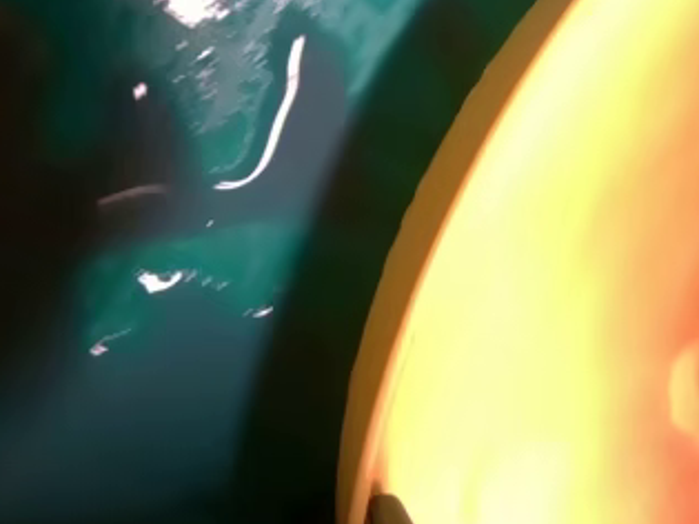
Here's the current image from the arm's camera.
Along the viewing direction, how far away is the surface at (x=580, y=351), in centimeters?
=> 10.0 centimeters.
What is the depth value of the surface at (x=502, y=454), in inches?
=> 3.9 inches.
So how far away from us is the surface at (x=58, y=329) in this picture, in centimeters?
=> 7.7 centimeters.
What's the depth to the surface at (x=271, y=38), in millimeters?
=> 77 millimeters.
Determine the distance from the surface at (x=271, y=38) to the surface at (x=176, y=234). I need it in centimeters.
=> 2.3 centimeters.
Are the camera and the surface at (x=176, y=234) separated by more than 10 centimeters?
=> No.
